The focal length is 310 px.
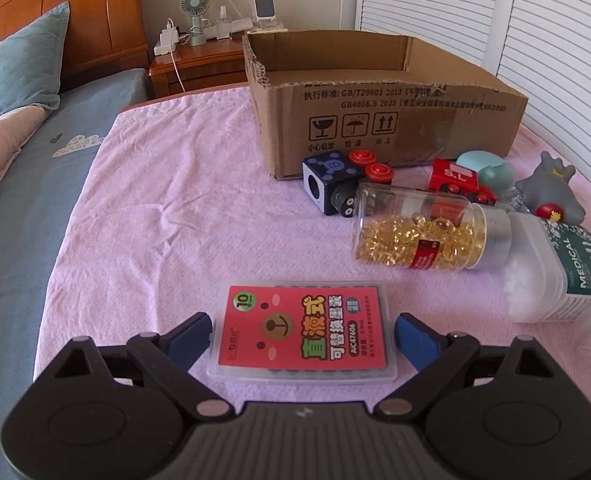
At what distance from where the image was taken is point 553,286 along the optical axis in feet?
0.387

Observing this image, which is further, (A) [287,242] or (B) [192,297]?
(A) [287,242]

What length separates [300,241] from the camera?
0.193 meters

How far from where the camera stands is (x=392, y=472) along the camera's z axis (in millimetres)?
41

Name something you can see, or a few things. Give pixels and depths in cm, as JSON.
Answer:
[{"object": "pink cloth", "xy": [174, 213], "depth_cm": 21.1}, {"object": "nightstand", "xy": [199, 59], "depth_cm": 73.2}, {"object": "black cube", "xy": [328, 180], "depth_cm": 19.0}, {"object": "red toy train", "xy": [457, 180], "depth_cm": 19.4}, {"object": "open cardboard box", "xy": [374, 105], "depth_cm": 19.8}, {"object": "red label", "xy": [303, 332], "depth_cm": 14.3}]

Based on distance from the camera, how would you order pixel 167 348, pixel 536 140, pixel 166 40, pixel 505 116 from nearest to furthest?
pixel 167 348 → pixel 505 116 → pixel 536 140 → pixel 166 40

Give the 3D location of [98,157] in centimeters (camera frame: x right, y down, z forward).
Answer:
(-21.1, -8.8, 27.5)

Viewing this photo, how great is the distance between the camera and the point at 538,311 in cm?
12.7

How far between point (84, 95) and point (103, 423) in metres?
0.956

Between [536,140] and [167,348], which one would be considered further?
[536,140]

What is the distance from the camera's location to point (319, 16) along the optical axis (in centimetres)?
106.1

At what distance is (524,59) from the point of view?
1.407 feet

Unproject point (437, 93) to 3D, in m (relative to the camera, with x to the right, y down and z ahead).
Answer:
(0.107, -0.111, 0.199)

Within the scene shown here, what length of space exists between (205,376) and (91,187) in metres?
0.212

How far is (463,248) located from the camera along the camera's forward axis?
0.499 ft

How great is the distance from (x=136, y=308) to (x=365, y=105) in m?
0.196

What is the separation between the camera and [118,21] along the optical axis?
2.256 ft

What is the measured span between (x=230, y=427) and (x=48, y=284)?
0.666 feet
